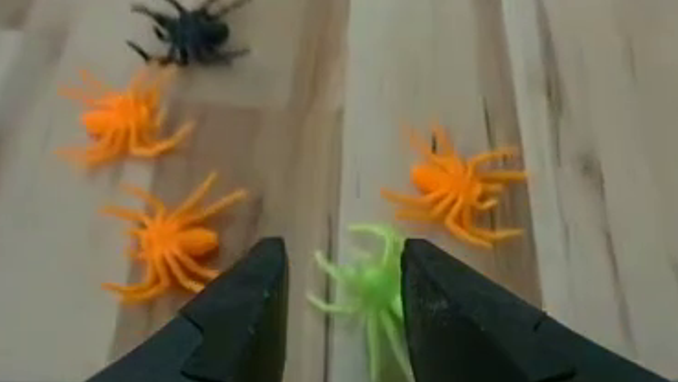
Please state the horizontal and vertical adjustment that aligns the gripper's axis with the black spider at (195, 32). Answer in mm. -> 37 millimetres left, then 35 millimetres up
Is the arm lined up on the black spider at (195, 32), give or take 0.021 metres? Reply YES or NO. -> NO
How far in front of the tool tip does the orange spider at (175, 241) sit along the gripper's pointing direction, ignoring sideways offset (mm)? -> Approximately 17 millimetres
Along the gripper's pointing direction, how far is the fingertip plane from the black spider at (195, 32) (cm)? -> Approximately 7 centimetres
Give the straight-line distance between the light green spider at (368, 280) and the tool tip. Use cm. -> Approximately 2 centimetres
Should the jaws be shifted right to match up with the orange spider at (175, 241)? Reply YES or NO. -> NO
